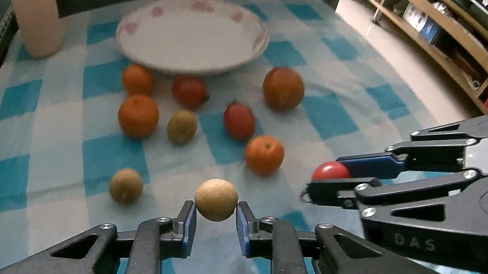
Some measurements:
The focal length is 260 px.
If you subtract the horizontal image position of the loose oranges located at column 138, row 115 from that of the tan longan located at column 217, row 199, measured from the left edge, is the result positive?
yes
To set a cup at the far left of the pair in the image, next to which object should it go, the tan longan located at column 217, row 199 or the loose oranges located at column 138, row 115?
the loose oranges
